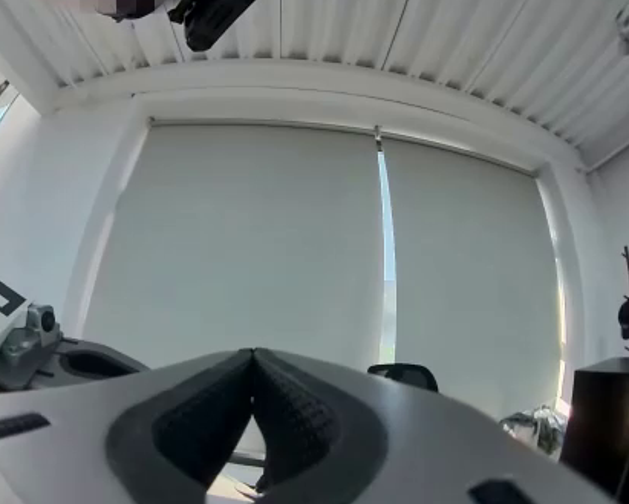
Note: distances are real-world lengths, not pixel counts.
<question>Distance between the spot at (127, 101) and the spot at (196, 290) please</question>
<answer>65.8 inches.</answer>
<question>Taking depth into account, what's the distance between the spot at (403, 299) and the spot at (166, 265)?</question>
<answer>55.9 inches.</answer>
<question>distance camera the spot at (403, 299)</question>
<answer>54.5 inches.</answer>
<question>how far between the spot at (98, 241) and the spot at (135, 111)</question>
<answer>42.4 inches.</answer>
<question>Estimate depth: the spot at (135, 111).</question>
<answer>49.6 inches.</answer>
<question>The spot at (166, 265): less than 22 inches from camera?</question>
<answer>No.</answer>
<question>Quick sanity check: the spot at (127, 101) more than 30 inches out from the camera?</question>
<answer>Yes.</answer>
